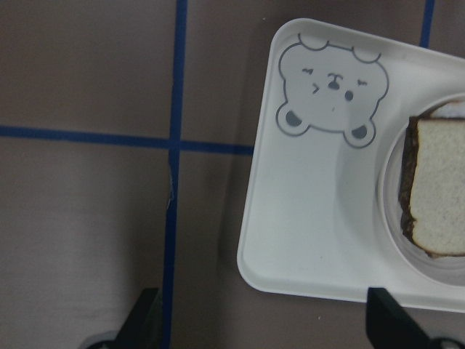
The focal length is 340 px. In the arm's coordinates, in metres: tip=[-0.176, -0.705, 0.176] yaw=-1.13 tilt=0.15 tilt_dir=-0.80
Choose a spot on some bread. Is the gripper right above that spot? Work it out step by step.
Bread: at (431, 193)
Spot straight below the gripper: (221, 222)
Error right in the image ≈ 0.204 m
Error up in the image ≈ 0.029 m
Image right, in the arm's axes = (cos(yaw), sin(yaw)) = (cos(-1.13), sin(-1.13)) = (0.427, -0.904)
Image up, in the arm's axes = (-sin(yaw), cos(yaw)) = (0.904, 0.427)
Move = error right × image right + error up × image up = 0.204 × (0.427, -0.904) + 0.029 × (0.904, 0.427) = (0.113, -0.172) m
New position = tip + move = (-0.176, -0.705) + (0.113, -0.172) = (-0.063, -0.877) m
Length of the move = √(0.113² + (-0.172)²) = 0.206 m
Lined up (within 0.02 m)? 0.206 ≥ 0.02, so no
